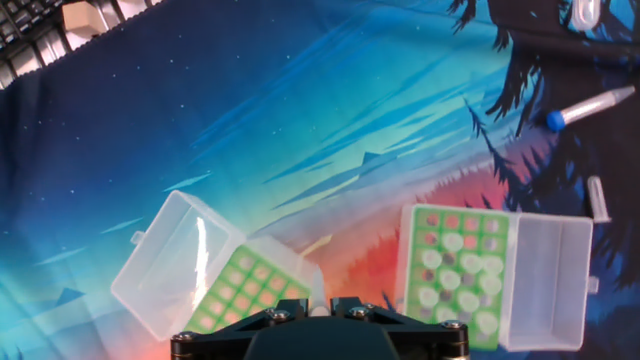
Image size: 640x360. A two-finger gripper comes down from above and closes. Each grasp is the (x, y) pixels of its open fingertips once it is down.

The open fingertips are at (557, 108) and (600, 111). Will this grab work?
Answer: No

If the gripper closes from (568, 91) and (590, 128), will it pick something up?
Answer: Yes

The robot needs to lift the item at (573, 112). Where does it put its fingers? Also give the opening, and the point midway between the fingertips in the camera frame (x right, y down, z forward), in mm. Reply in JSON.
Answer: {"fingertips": [[564, 99], [581, 127]], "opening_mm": 40, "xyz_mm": [295, -87, 539]}

